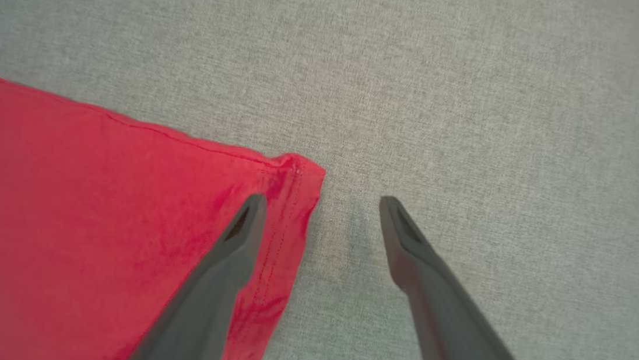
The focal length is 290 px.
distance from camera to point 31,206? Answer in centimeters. Somewhere near 15.0 cm.
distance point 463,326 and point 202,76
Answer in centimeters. 16.7 cm
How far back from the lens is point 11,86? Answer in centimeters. Approximately 15.2 cm.
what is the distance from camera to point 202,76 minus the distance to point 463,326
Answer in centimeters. Estimated 9.7 cm.
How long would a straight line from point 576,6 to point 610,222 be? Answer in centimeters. About 14.5 cm apart.
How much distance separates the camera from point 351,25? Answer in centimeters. That's 17.1 cm.
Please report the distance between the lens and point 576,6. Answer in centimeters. About 18.9 cm.
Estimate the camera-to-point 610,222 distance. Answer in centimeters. It's roughly 17.8 cm from the lens.
